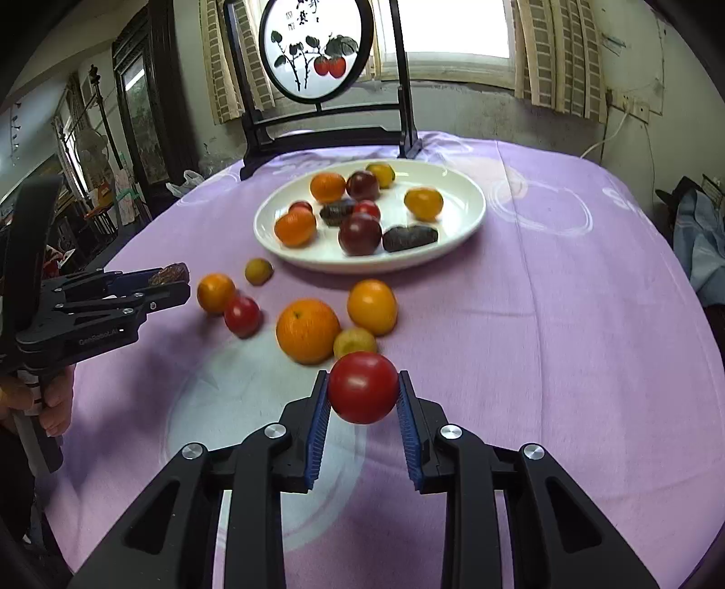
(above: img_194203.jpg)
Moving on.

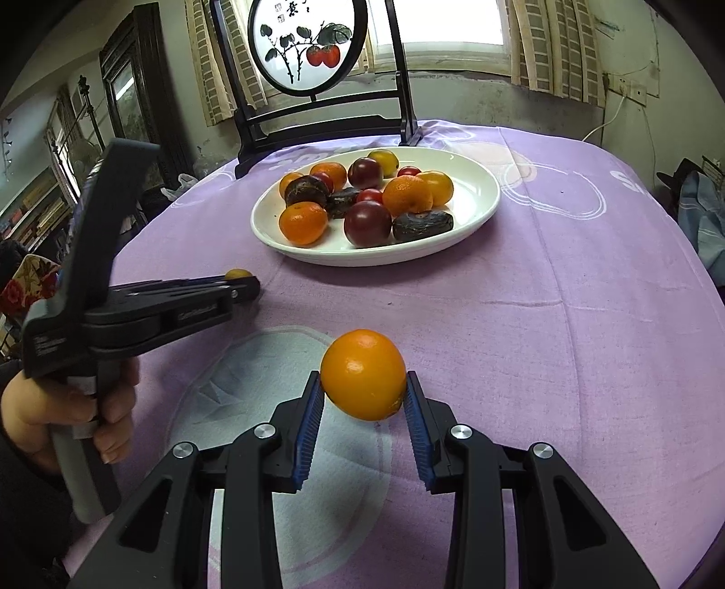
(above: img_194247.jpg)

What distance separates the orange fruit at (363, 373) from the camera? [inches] 4.1
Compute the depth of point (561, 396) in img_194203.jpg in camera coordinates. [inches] 5.6
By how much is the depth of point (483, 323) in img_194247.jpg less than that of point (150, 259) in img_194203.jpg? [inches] 6.4
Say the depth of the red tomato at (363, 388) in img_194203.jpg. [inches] 4.0
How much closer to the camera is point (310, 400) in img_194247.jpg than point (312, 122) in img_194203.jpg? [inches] 36.5
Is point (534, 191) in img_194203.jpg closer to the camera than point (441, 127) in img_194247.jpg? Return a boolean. True
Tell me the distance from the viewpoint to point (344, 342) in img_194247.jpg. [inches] 4.5
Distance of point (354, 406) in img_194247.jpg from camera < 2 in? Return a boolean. False
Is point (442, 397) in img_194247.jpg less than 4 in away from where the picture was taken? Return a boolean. False
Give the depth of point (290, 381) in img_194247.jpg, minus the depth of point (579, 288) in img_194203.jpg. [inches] -1.3
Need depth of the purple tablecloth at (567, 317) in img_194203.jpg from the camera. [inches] 7.2
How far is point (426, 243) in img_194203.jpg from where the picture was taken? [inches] 8.7
